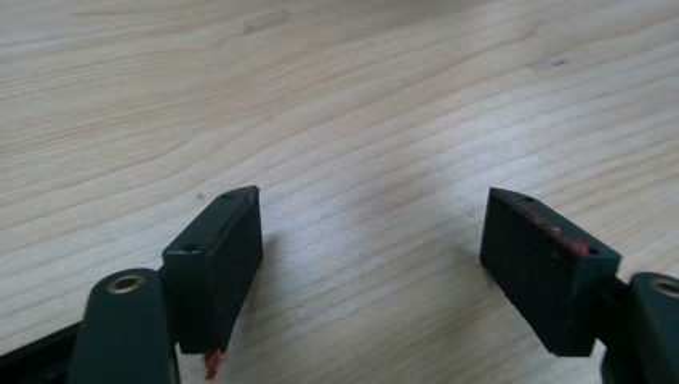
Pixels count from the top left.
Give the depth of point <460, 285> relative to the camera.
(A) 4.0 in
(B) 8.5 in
(A) 4.0 in
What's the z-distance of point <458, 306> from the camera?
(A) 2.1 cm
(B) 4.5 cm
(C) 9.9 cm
(C) 9.9 cm
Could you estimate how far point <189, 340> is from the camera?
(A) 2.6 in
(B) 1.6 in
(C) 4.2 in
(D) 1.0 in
(A) 2.6 in
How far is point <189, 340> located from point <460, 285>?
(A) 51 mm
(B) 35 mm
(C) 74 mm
(C) 74 mm
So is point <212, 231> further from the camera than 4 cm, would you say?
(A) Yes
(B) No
(A) Yes
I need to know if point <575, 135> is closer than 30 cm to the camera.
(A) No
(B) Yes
(B) Yes
